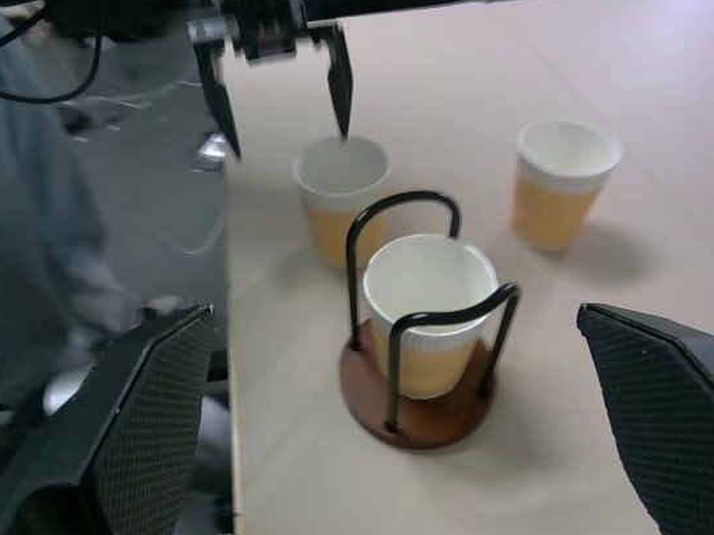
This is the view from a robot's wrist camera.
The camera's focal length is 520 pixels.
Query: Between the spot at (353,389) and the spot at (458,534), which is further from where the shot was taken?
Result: the spot at (353,389)
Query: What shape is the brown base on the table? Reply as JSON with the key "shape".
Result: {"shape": "round"}
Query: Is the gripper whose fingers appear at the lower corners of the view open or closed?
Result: The gripper is open.
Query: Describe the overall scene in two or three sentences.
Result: Three paper cups stand on a pale tabletop, and one of them sits in a holder with a brown base and black wire loops. Dark gripper fingers reach in from the lower corners, and part of another robotic gripper is visible at the top. Beyond the table's left edge is a blurry, cluttered floor area.
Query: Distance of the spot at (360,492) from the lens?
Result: 30.1 cm
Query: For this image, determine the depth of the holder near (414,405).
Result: 33.1 cm
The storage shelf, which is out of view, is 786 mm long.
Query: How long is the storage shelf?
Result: 786 mm
